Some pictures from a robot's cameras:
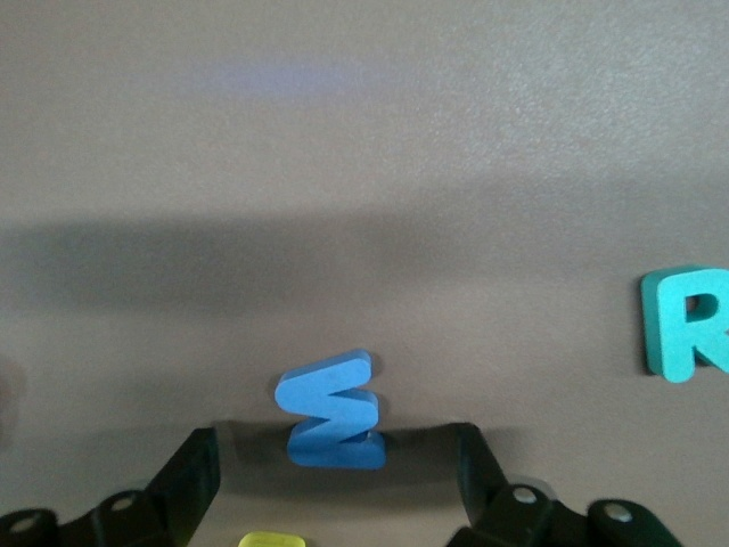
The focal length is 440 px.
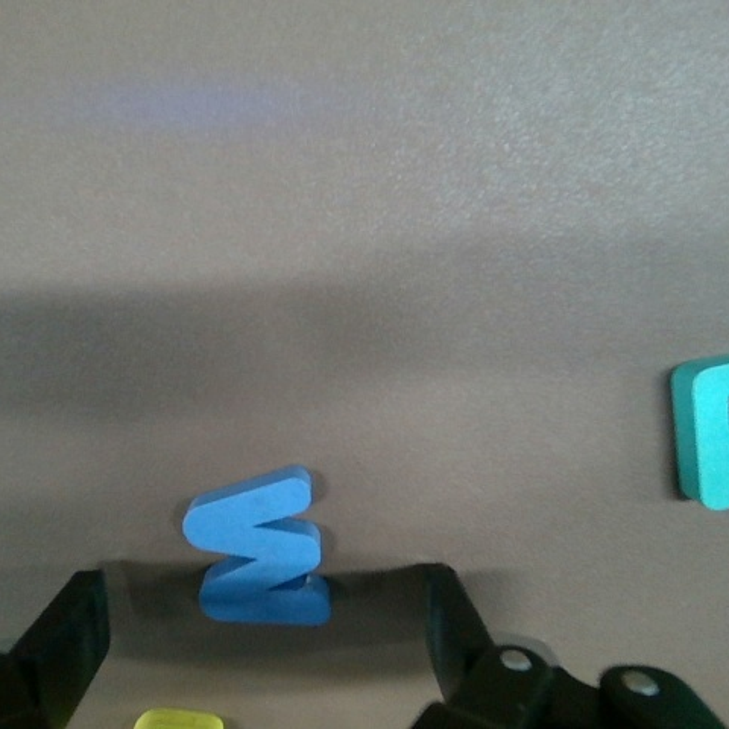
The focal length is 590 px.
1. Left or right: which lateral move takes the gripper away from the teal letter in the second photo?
left
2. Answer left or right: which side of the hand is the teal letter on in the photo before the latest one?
right
